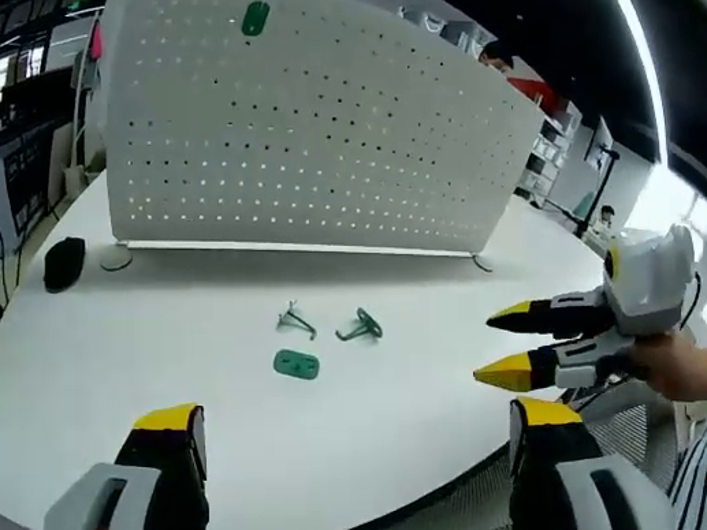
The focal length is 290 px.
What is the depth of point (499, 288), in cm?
54.0
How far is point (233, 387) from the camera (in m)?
0.234
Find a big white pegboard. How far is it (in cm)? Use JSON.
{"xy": [339, 126], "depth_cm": 34.4}
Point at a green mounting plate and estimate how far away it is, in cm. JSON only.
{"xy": [300, 365], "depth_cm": 26.9}
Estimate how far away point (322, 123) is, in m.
0.334
